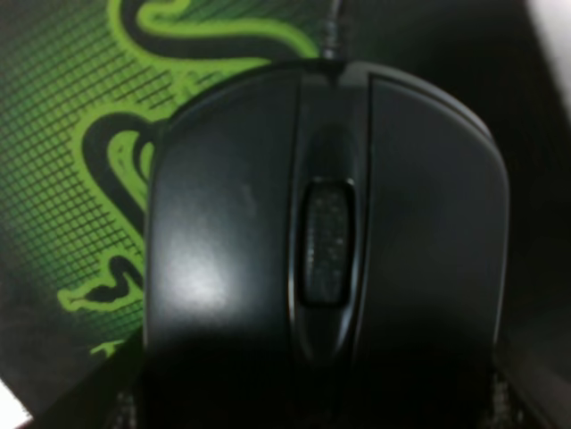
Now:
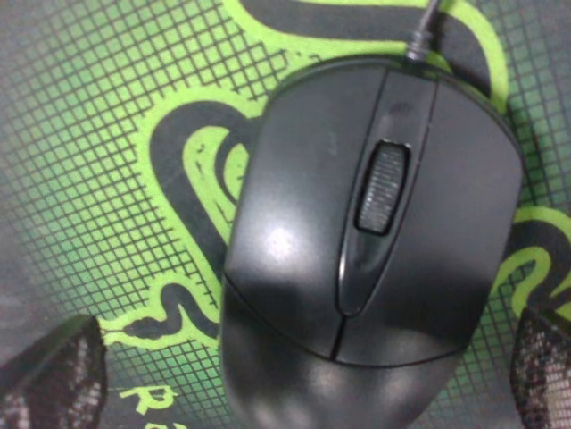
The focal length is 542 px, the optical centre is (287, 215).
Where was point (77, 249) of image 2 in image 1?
[39, 236]
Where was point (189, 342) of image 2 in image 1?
[136, 302]
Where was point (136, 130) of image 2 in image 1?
[70, 139]
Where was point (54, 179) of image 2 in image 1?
[15, 182]
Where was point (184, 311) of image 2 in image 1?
[128, 277]
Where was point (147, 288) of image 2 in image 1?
[97, 262]
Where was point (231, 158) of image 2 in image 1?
[144, 154]
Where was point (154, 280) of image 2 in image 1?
[102, 255]
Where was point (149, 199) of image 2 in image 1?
[87, 191]
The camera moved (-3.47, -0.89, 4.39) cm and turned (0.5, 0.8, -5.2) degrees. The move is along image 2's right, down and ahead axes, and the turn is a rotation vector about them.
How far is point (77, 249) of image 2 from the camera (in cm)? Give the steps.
Match in image 1: (39, 236)
Lens distortion: small
Without the rotation = (39, 236) rotated by (-0.5, -0.8, 5.2) degrees = (29, 218)
Shift in x = 29 - 77 = -48 px
Pixels from centre = 29 - 287 = -258 px
Depth = (focal length * move right - pixels from centre * move ahead) / shift = (542 * (-3.47) - (-258) * 4.39) / (-48) = (-1880.74 - (-1132.62)) / (-48) = -748.12 / (-48) = 15.6 cm
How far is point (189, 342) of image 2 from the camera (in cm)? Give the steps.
Match in image 1: (136, 302)
Lens distortion: small
Without the rotation = (136, 302) rotated by (-0.5, -0.8, 5.2) degrees = (120, 293)
Shift in x = 120 - 189 = -69 px
Pixels from centre = 120 - 287 = -167 px
Depth = (focal length * move right - pixels from centre * move ahead) / shift = (542 * (-3.47) - (-167) * 4.39) / (-69) = (-1880.74 - (-733.13)) / (-69) = -1147.61 / (-69) = 16.6 cm
